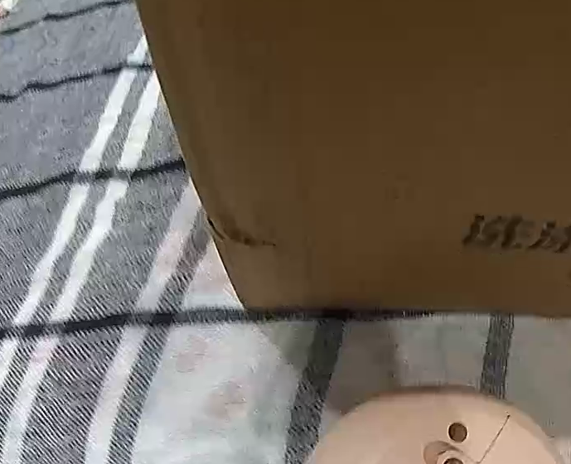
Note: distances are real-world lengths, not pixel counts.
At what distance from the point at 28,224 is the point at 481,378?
0.545 feet

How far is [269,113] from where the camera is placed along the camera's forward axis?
73 millimetres

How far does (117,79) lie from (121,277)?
98 mm

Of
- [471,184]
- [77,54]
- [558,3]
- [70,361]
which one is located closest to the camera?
[558,3]

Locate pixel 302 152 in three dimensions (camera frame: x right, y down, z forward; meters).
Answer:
(0.002, -0.012, 0.080)

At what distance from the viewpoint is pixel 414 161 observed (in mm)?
79

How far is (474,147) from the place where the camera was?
74mm

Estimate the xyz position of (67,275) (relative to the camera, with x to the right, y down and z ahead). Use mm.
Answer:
(-75, 11, 162)

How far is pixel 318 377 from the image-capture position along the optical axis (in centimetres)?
13.7

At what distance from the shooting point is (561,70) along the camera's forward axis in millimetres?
57

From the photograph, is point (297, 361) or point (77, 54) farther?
point (77, 54)

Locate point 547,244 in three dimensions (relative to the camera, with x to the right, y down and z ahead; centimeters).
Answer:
(5.4, 0.1, 9.7)

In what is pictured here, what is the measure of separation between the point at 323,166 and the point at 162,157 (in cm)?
11.4

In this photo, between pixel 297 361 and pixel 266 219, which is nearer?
pixel 266 219

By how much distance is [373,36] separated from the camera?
0.058 m

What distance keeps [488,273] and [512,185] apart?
3.9cm

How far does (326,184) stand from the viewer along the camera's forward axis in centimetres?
8.7

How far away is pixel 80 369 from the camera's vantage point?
5.73 inches

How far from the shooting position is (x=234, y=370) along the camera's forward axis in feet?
0.462

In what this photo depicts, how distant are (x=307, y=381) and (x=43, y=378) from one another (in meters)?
0.085

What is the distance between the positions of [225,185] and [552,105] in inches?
2.15

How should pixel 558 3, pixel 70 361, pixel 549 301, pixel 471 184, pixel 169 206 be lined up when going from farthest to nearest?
pixel 169 206
pixel 70 361
pixel 549 301
pixel 471 184
pixel 558 3
